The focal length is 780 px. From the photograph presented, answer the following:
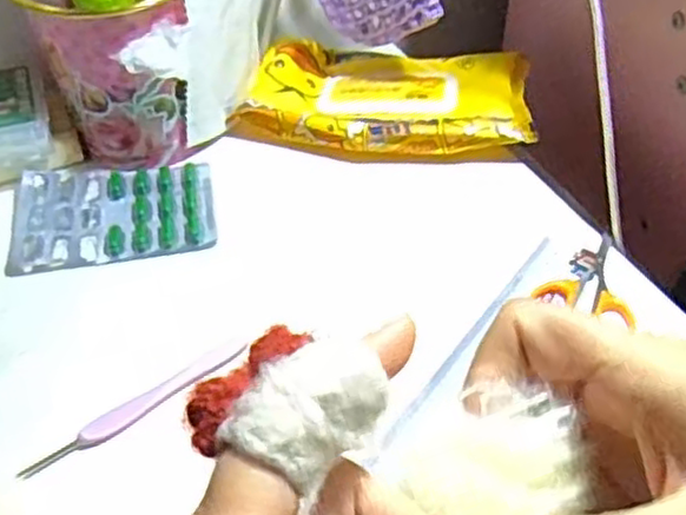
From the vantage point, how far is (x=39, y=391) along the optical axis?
40.4 cm

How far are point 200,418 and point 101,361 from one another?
246 millimetres

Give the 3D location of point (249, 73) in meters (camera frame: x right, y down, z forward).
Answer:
(-0.066, -0.130, 0.556)

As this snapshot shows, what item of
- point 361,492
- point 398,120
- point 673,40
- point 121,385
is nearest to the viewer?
point 361,492

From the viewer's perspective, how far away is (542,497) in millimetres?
213

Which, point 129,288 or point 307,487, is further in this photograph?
point 129,288

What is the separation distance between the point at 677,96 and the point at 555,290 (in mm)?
155

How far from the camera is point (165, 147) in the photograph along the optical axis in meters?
0.517

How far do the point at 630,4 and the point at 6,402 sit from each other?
0.424 meters

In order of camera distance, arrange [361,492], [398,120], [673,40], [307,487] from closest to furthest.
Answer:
1. [307,487]
2. [361,492]
3. [673,40]
4. [398,120]

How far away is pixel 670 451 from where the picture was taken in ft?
0.650

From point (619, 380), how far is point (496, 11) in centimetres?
49.4

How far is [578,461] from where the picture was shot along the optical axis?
0.218 metres

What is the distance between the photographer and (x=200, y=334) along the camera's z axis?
0.435m

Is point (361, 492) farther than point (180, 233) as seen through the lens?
No

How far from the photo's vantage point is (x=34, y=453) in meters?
0.384

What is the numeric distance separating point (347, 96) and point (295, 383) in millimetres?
392

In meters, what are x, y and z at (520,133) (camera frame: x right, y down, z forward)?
(0.115, -0.080, 0.506)

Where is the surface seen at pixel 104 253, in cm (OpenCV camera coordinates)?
(-14.2, -0.2, 47.3)

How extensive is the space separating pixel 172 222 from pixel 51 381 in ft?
0.409

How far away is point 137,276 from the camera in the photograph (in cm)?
46.1

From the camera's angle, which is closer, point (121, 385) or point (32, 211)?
point (121, 385)

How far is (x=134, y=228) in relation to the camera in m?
0.485
